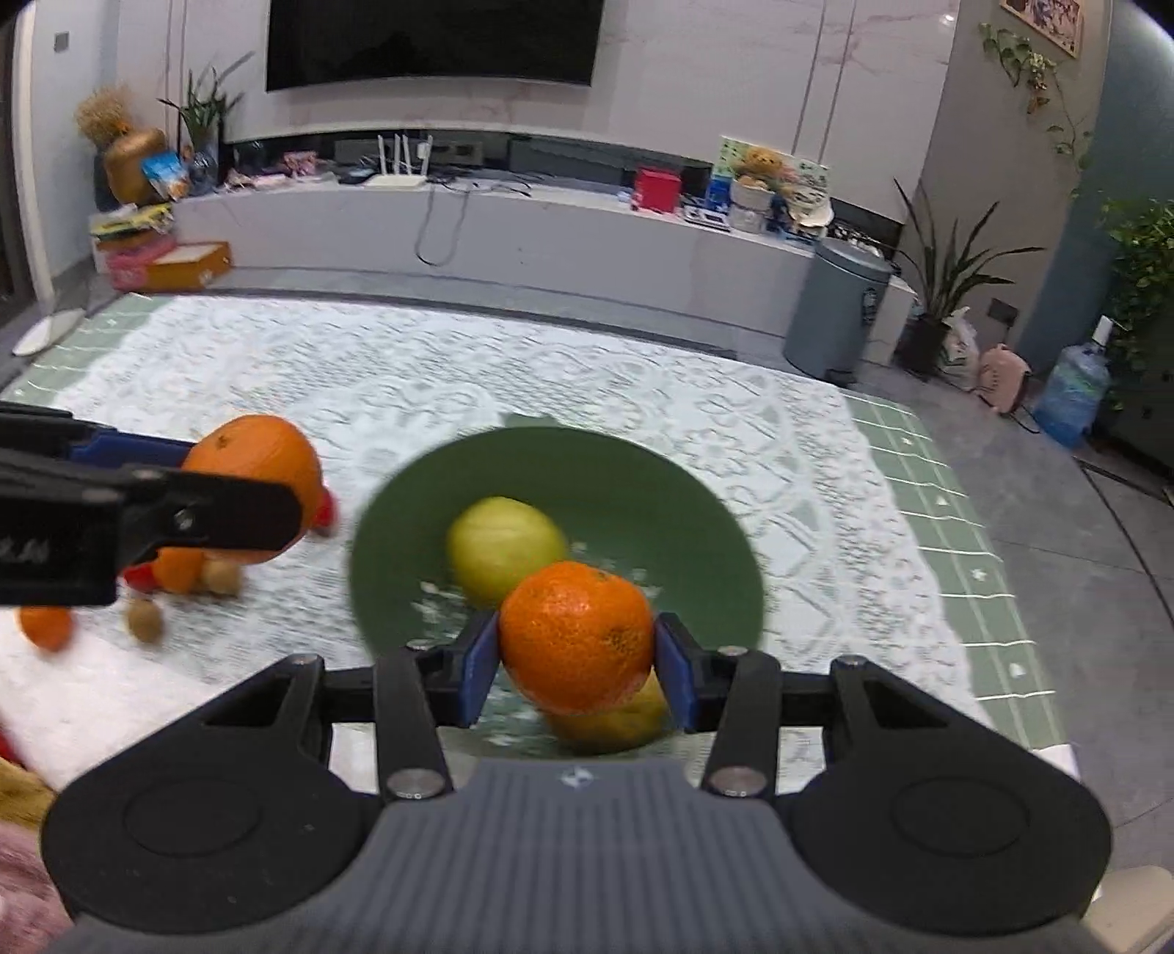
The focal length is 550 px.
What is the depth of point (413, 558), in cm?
29.3
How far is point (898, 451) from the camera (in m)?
0.520
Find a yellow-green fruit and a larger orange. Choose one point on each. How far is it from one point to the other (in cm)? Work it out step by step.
Yellow-green fruit: pixel (499, 541), depth ≈ 28.2 cm
Larger orange: pixel (572, 627), depth ≈ 13.1 cm
Offset in the image plane ≈ 4.0 cm
Depth offset = 28.2 - 13.1 = 15.1 cm
Straight-line distance = √(offset in the image plane² + depth offset²) = √(4.0² + 15.1²) = 15.6 cm
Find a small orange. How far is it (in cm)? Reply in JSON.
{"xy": [177, 568], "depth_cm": 26.3}
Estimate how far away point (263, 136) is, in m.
1.590
